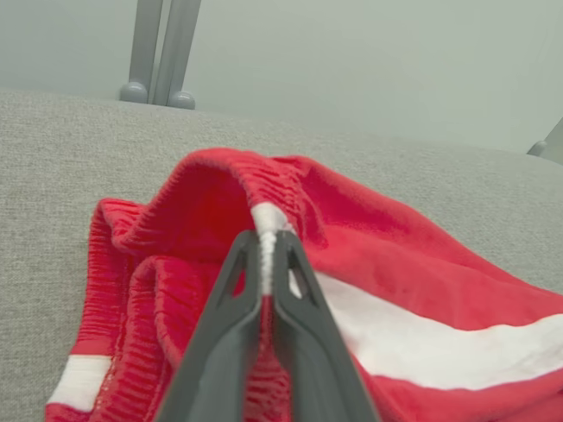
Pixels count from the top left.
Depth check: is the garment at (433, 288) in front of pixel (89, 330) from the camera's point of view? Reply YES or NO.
NO.
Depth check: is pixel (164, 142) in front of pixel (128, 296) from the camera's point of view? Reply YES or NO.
NO.
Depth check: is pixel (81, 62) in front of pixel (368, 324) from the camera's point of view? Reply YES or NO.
NO.
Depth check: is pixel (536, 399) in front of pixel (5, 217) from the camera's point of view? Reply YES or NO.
YES.
